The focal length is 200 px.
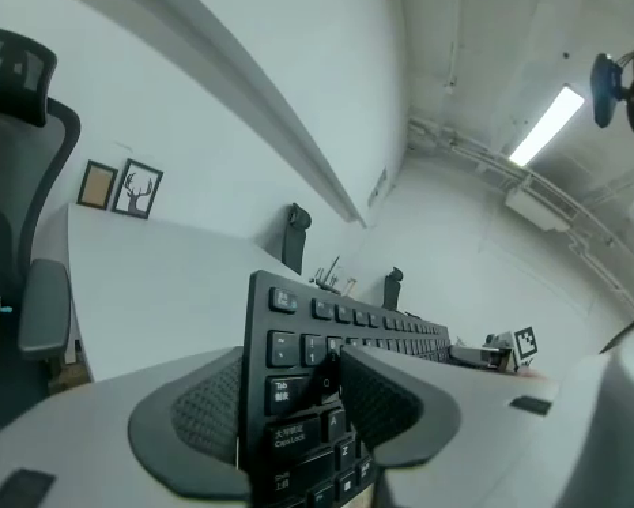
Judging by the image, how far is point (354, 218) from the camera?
2.525 meters

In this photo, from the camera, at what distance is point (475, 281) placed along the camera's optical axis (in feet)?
8.857

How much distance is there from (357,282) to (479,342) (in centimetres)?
212.9

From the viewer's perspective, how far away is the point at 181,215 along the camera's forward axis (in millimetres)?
734

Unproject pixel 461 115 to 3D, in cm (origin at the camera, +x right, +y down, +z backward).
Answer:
(179.4, -167.3, -197.4)

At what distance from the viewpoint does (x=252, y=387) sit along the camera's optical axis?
0.076 m

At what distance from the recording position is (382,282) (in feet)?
10.450

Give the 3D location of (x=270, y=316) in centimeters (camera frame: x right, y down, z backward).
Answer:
(-2.2, 3.0, -9.3)

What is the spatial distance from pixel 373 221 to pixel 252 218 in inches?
95.16

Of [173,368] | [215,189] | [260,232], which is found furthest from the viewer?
[260,232]

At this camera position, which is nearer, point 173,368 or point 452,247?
point 173,368

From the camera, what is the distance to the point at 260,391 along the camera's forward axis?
78 mm

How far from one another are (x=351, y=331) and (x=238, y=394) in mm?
72

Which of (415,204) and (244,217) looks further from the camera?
(415,204)

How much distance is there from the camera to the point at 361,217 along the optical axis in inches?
100.93

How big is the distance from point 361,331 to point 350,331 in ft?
0.034

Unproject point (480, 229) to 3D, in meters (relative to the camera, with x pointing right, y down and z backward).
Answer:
(2.526, -0.377, -2.744)

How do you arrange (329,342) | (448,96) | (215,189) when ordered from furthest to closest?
1. (448,96)
2. (215,189)
3. (329,342)

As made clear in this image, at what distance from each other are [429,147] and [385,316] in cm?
364.0

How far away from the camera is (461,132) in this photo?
223.5 cm

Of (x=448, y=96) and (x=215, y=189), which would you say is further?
(x=448, y=96)

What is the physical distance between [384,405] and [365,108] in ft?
6.018

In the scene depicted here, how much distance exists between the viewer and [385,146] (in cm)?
211.9
